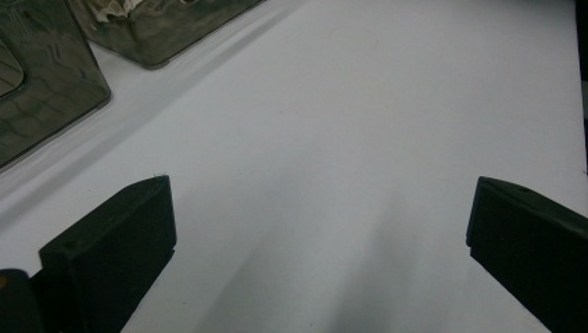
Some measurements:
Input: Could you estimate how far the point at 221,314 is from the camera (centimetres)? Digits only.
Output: 12
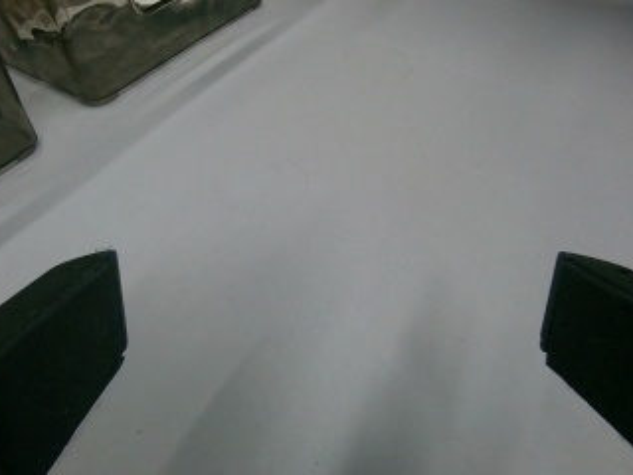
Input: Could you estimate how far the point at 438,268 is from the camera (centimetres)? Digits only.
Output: 17
